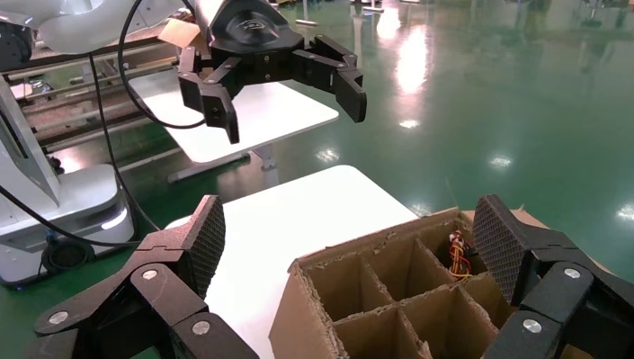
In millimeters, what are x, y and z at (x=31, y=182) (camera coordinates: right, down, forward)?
(-1156, 11, 1591)

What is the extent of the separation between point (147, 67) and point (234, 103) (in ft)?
2.818

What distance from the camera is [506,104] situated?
2969 millimetres

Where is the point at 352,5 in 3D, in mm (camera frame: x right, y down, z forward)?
(538, -2662, 6033)

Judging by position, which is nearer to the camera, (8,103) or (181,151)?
(8,103)

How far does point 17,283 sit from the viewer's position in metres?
1.744

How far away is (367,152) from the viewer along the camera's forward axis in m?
2.544

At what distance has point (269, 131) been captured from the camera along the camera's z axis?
141.6 cm

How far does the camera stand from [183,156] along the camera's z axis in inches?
103.22

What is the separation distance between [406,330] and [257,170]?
208.0 cm

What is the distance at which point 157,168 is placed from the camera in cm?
250.1

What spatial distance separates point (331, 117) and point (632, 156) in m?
2.004

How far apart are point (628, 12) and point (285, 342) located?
6.503m

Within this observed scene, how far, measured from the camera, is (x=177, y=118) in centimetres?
157.5

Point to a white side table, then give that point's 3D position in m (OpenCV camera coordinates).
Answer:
(280,217), at (-0.095, 0.098, 1.018)

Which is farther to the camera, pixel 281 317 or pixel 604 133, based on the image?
pixel 604 133

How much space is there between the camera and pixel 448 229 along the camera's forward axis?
56.4 cm

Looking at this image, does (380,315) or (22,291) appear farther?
(22,291)
